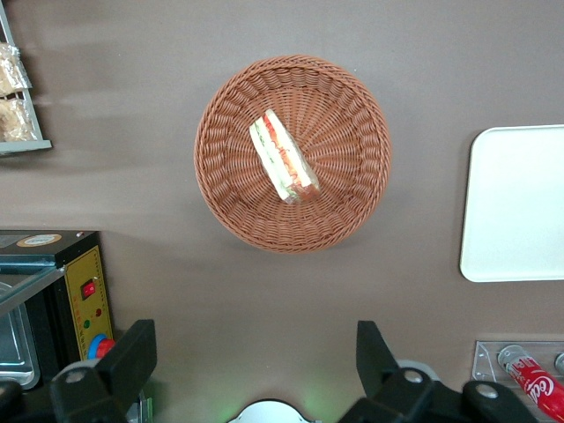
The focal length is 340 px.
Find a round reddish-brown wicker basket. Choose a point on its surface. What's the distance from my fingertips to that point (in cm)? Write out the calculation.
Where the fingertips would meet: pixel (259, 325), depth: about 16.3 cm
Round reddish-brown wicker basket: pixel (219, 203), depth: about 53.8 cm
Forward = object depth - fingertip depth = 53.8 - 16.3 = 37.5 cm
Right of the fingertips: about -8.9 cm
Down from the fingertips: about -7.3 cm
Straight-line distance = sqrt(forward^2 + right^2 + down^2) = sqrt(37.5^2 + (-8.9)^2 + (-7.3)^2) = 39.2 cm
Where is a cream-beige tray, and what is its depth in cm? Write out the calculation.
Position in the image: (521, 203)
Edges: (512, 127), (512, 281)
Size in pixels = 281 - 127 = 154 px
True size: about 26.7 cm
Depth = focal length * true size / size in pixels = 340 * 26.7 / 154 = 58.9 cm
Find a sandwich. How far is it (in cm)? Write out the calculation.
Position in the image: (283, 158)
Edges: (263, 168), (298, 148)
Size in pixels = sqrt((298 - 263)^2 + (168 - 148)^2) = 40 px
True size: about 5.6 cm
Depth = focal length * true size / size in pixels = 340 * 5.6 / 40 = 47.6 cm
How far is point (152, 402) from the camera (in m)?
0.706
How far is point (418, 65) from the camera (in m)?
0.518
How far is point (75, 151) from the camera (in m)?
0.571
